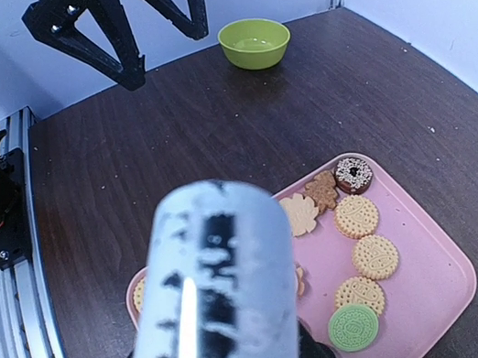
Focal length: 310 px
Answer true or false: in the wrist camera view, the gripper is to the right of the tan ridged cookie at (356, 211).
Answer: false
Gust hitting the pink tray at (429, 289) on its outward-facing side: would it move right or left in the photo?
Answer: left
